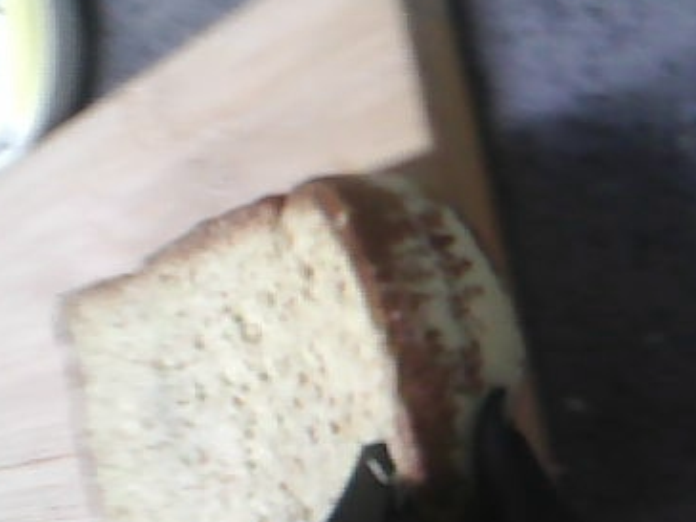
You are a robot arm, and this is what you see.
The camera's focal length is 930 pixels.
Tell me the distance between the camera and the spot at pixel (626, 69).
1: 32 cm
2: 65 cm
3: 135 cm
4: 15 cm
4

Tell me the distance between the camera and the spot at pixel (461, 239).
1: 6 cm
2: 8 cm
3: 11 cm
3

Tell me the distance between the camera and the spot at pixel (27, 398).
1: 43 cm
2: 27 cm
2

Tell me the distance between the camera and the spot at pixel (542, 314).
1: 3 cm
2: 37 cm
3: 17 cm
4: 8 cm
3

Tell me the distance between the camera and the spot at pixel (142, 285).
1: 16 cm
2: 59 cm
3: 114 cm
4: 31 cm
1

Tell me the distance between the camera and the spot at pixel (616, 312).
1: 8 cm
2: 16 cm
2

How far is the spot at pixel (461, 239) away from the spot at pixel (616, 312)?
1: 3 cm
2: 5 cm
2

